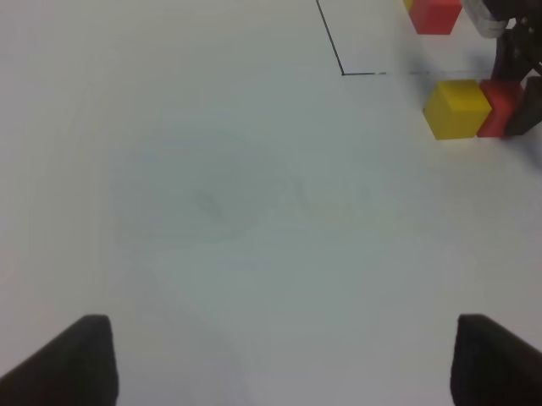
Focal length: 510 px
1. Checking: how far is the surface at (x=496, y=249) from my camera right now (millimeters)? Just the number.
423
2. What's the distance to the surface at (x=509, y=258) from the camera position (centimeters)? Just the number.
41.9
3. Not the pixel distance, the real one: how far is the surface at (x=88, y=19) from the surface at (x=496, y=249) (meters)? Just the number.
0.459
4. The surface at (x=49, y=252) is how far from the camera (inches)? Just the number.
15.3
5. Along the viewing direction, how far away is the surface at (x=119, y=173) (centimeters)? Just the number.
43.7
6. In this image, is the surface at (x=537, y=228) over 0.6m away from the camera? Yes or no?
no
